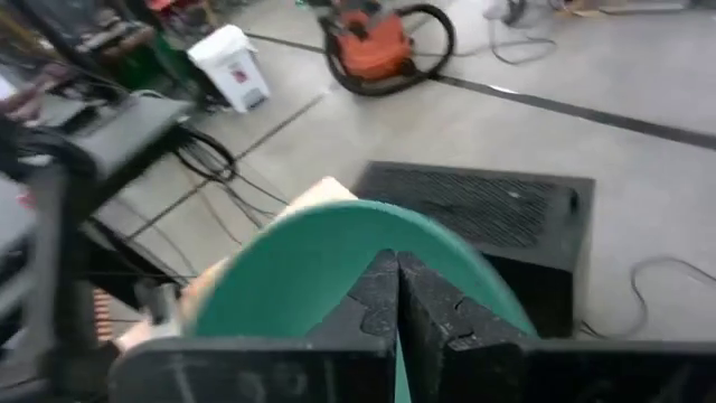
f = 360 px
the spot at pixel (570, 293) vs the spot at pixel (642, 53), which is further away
The spot at pixel (642, 53).

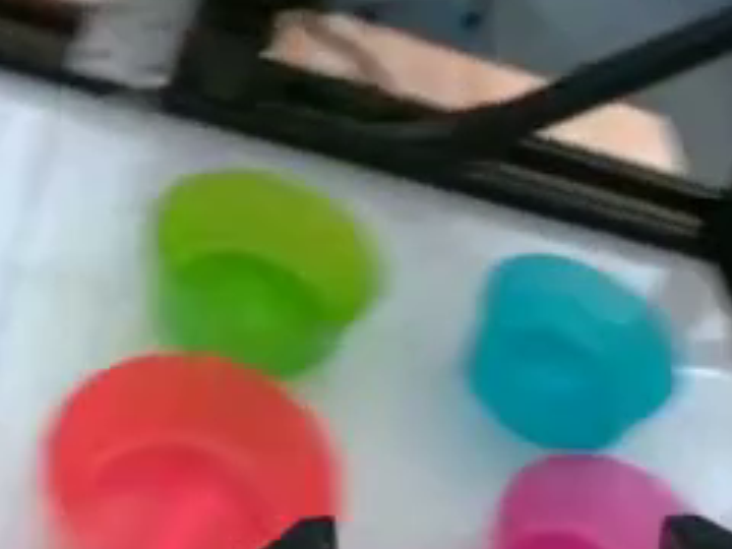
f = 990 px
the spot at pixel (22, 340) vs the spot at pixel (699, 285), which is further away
The spot at pixel (699, 285).

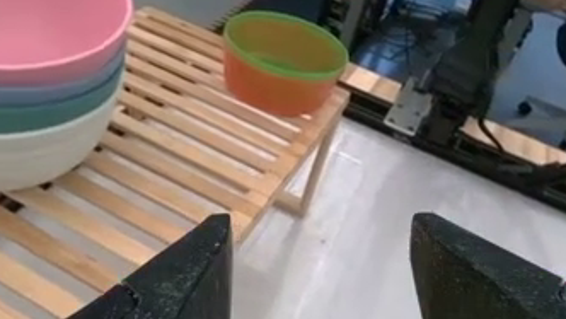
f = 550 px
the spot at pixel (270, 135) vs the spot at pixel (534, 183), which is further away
The spot at pixel (534, 183).

